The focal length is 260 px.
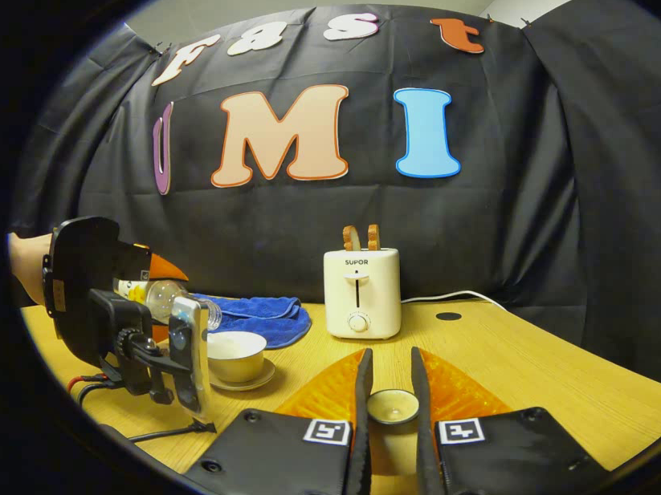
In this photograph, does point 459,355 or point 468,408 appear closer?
point 468,408

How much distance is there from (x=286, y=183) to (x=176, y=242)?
17.34 inches

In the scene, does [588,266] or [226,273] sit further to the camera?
[226,273]

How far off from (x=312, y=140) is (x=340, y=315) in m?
0.509

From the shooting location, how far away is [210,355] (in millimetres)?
250

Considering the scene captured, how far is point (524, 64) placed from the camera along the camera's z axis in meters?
0.479

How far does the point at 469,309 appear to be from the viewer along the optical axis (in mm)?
541

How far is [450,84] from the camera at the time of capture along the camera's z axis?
22.74 inches

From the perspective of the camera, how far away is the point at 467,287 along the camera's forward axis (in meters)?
0.617

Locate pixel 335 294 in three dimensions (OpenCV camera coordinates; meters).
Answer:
(0.006, 0.094, 0.444)

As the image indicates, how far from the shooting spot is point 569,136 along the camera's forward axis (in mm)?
422

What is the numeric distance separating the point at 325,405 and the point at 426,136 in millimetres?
706

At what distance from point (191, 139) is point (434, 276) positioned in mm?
882

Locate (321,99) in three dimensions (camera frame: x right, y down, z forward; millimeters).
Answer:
(-53, -478, 628)

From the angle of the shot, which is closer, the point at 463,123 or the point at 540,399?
the point at 540,399

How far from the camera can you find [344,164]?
0.643 m

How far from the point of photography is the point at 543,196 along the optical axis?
0.497 m
